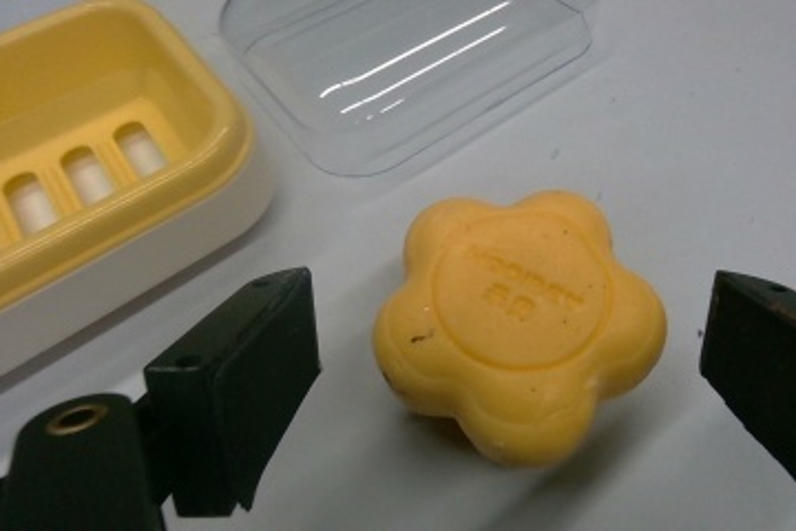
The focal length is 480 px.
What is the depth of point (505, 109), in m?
0.176
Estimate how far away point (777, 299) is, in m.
0.077
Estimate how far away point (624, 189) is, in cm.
15.7
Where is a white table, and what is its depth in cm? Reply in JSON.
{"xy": [768, 142], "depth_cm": 16.6}
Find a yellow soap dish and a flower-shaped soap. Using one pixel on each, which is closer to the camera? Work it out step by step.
Yellow soap dish: at (98, 167), depth: about 15.7 cm
Flower-shaped soap: at (522, 324), depth: about 9.7 cm
Comparison: 9.7 < 15.7
Closer: flower-shaped soap
